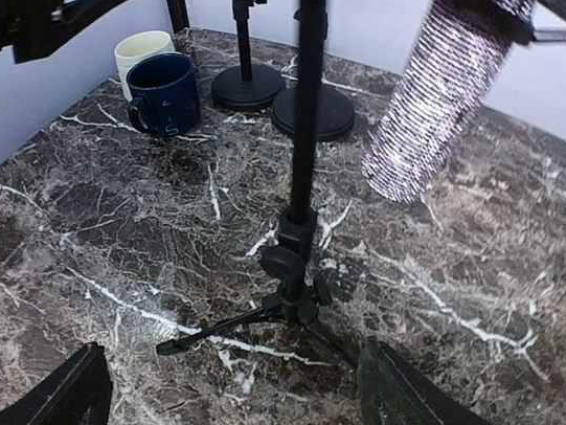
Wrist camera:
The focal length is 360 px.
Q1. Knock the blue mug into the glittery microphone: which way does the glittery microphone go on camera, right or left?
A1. Right

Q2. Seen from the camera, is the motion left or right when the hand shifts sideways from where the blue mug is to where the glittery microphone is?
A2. Right

